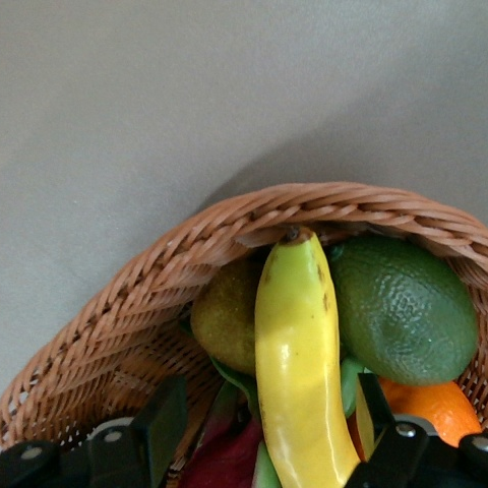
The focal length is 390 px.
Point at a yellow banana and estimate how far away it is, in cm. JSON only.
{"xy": [310, 447], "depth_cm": 17.1}
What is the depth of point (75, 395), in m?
0.239
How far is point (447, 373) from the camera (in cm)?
18.0
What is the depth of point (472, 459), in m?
0.097
